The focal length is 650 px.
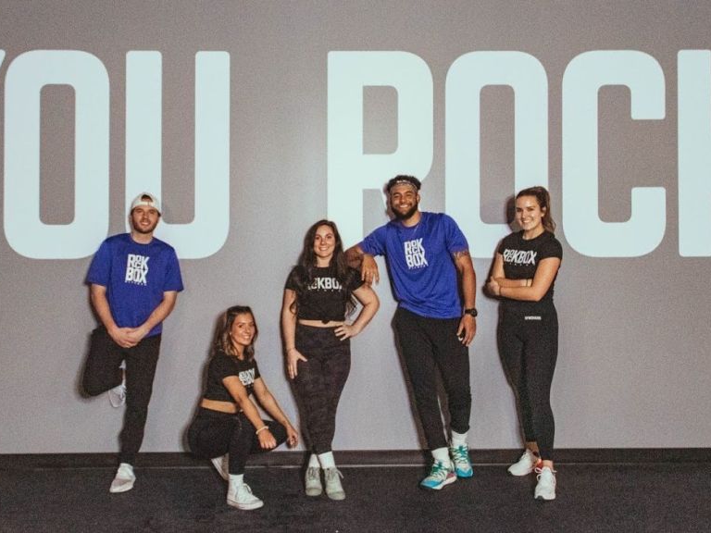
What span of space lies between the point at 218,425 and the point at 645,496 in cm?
211

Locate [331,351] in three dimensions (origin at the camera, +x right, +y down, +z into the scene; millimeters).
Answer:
(-123, 434, 3316)

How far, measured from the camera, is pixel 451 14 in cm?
380

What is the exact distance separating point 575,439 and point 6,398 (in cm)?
327

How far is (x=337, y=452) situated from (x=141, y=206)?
175 centimetres

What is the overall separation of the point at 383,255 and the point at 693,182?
72.7 inches

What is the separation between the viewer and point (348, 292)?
11.1ft

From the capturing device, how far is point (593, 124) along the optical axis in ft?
12.5

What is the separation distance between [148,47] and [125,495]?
8.06 feet

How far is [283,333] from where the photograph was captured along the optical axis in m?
3.38

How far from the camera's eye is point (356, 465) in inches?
146

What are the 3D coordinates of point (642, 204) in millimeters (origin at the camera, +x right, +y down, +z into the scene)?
(1651, -356, 3809)

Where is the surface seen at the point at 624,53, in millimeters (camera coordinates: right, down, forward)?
(1559, -1240, 3828)

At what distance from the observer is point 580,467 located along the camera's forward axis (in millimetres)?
3704

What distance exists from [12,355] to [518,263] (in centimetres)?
286

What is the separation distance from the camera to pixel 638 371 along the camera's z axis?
12.5ft

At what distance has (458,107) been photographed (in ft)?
12.4

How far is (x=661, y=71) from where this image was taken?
3838 millimetres
